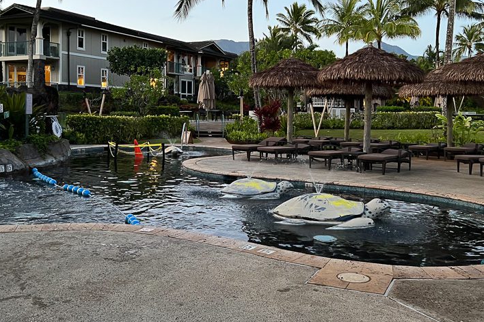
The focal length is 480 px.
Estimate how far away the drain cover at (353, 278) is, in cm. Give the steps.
Endpoints: (337, 277), (370, 278)
Physical size ≈ 29.7 cm
Size in the image = √((370 − 337)² + (278 − 277)²) = 33 px
Distance from the camera = focal length × physical size ÷ size in the image = 480 × 29.7 ÷ 33 = 432.0 cm
